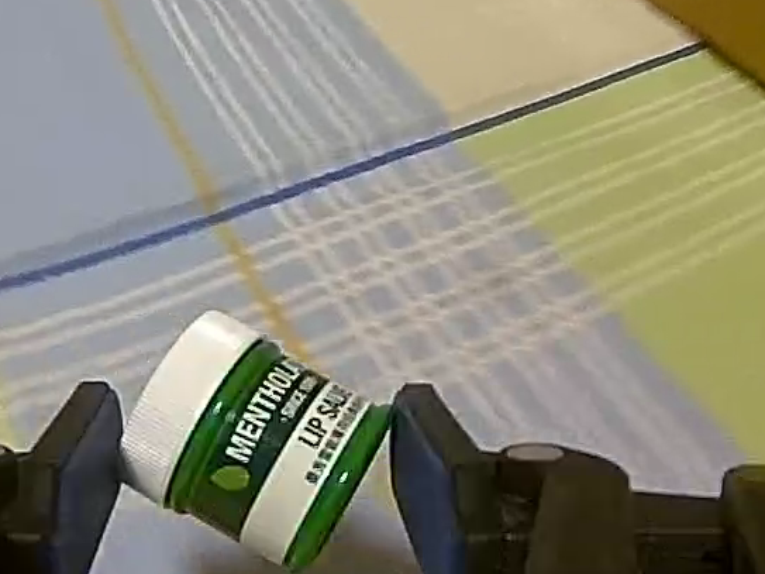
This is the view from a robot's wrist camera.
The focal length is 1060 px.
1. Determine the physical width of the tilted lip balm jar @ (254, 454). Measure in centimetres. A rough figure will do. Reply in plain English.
I'd say 3 cm.
